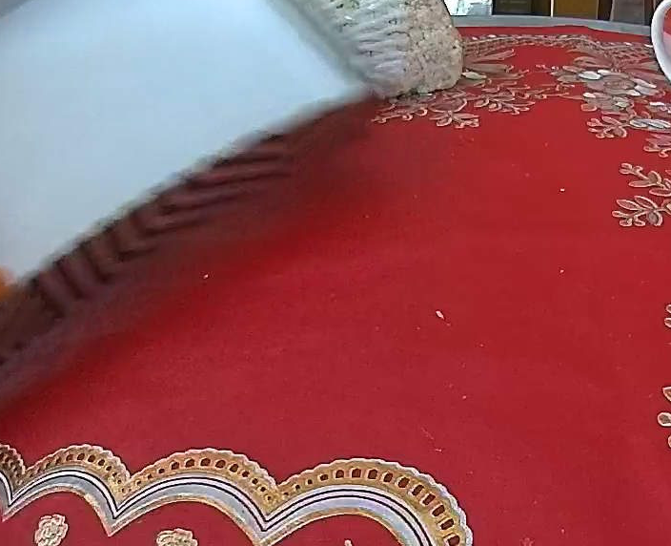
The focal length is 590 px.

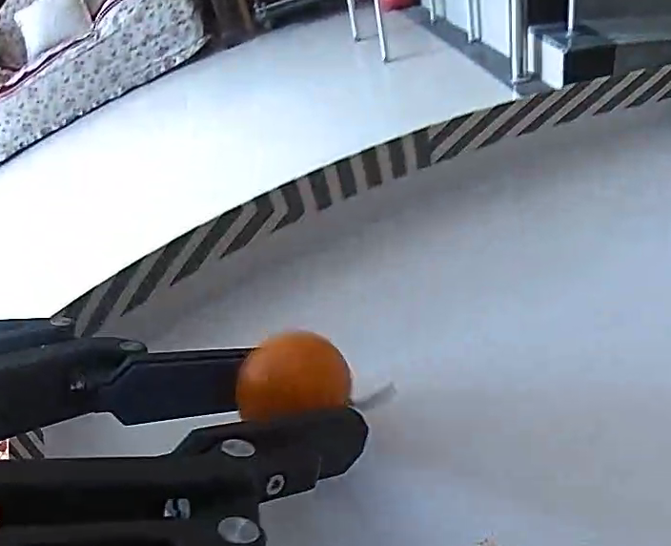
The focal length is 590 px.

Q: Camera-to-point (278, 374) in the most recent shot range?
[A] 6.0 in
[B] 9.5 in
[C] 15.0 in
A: A
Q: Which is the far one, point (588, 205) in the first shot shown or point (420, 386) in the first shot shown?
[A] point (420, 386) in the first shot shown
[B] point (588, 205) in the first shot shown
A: B
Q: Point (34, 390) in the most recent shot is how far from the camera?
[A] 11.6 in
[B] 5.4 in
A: B
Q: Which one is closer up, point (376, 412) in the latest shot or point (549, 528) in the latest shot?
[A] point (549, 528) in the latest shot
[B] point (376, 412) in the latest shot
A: A
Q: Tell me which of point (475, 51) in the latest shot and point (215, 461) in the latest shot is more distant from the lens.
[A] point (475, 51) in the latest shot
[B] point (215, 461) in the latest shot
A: A
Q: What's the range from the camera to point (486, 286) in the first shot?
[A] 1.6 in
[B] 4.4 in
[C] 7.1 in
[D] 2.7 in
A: C
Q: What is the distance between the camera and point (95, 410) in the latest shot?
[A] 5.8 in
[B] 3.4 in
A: A
